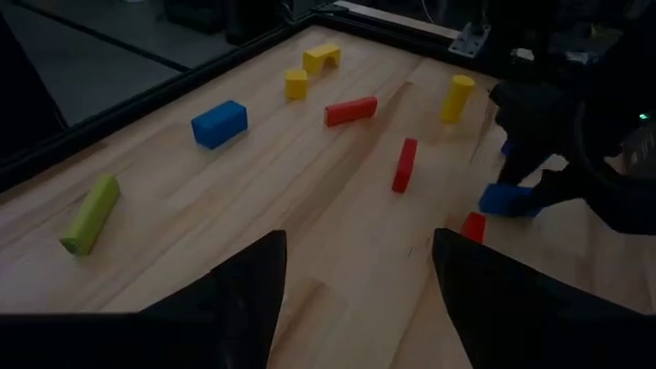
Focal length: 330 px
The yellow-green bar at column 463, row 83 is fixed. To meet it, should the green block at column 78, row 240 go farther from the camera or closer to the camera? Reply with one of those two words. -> farther
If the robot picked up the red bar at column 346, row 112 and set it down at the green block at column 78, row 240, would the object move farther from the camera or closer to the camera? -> closer
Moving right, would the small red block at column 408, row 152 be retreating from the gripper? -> yes
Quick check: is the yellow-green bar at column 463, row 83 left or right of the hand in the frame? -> right
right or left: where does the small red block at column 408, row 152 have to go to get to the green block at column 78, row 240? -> left
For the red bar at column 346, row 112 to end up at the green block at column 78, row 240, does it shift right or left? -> left
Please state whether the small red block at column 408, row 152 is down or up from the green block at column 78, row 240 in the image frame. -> up
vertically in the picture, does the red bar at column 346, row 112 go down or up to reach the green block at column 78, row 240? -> down
